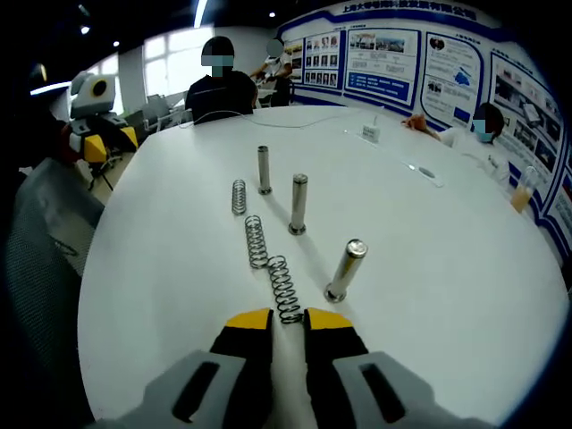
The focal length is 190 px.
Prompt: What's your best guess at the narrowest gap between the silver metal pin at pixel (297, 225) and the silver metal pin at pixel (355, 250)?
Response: Around 6.2 cm.

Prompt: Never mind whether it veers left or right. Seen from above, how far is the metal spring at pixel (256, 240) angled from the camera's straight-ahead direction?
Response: Around 14°.

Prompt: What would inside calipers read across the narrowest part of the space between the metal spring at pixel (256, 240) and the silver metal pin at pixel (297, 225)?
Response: Around 2.4 cm.

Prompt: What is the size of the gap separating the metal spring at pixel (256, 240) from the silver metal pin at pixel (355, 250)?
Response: Around 5.2 cm.

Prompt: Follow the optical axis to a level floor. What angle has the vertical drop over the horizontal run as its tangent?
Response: Around 41°.

